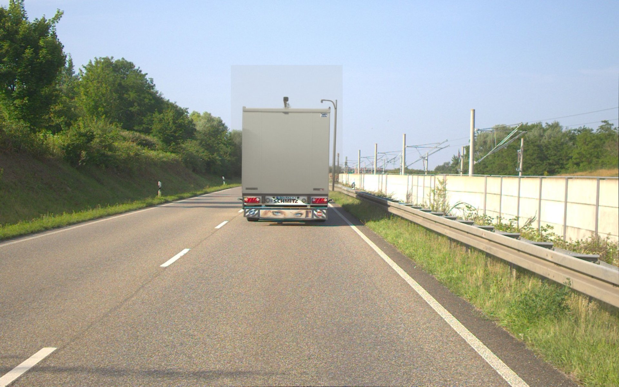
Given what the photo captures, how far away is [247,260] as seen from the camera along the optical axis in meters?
18.4

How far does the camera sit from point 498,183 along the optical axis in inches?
2595

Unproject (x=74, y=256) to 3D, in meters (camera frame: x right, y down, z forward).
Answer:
(-3.91, 1.12, 18.53)

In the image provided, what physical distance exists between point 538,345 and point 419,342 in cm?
105

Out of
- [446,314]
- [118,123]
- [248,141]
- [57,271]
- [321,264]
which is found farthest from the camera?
[118,123]

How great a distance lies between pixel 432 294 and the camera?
13.7m

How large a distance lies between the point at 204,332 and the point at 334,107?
19.9 meters

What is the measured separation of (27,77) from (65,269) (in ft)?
116

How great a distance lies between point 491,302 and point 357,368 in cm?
413

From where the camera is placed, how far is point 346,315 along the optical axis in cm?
1156

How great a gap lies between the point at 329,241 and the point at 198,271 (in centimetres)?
760

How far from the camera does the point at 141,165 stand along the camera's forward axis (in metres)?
70.4

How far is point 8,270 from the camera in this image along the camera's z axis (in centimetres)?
1612

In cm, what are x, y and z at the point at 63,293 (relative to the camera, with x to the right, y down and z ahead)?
(-297, 125, 1344)

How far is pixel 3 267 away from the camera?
54.1 feet

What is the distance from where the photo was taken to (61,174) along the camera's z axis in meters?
47.2

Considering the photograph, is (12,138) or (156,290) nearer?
(156,290)

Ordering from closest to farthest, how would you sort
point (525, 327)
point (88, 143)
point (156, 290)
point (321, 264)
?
point (525, 327), point (156, 290), point (321, 264), point (88, 143)

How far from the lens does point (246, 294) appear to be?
13.4m

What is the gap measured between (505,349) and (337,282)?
5.74 m

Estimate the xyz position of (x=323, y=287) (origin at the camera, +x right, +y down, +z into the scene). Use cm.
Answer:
(21, 126, 1436)

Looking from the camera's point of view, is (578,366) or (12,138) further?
(12,138)

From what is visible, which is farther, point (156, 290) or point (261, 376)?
point (156, 290)
